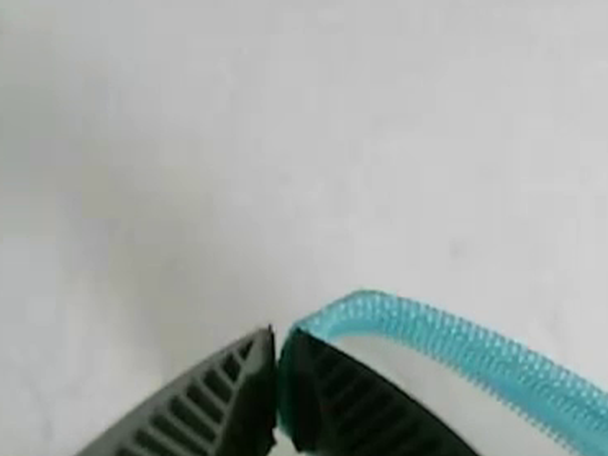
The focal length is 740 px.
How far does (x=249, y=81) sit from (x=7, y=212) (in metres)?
0.115

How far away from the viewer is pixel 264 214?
313mm

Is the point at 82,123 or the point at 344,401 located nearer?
the point at 344,401

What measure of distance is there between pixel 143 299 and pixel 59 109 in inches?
3.55

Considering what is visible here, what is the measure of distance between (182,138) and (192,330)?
82 millimetres

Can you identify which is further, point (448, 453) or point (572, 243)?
point (572, 243)

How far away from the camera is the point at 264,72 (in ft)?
1.080

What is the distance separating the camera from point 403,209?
31.9cm

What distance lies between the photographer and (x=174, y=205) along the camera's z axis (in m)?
0.311

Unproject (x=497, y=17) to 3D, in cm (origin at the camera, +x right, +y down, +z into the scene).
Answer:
(9.2, -10.1, 34.8)

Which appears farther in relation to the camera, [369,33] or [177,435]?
[369,33]

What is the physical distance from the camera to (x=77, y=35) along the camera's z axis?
12.82 inches

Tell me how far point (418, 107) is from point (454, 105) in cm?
1.7

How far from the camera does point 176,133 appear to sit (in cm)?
31.8

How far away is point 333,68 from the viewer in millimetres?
333

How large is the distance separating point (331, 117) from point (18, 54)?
0.454 feet

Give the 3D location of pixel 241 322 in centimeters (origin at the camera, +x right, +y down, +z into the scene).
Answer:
(-2.5, 3.8, 30.0)

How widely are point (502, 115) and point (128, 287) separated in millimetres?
181

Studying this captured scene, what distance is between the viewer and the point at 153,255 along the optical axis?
1.000 ft

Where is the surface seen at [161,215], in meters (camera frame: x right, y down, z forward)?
(-0.059, -0.005, 0.309)

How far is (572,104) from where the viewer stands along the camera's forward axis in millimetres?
340
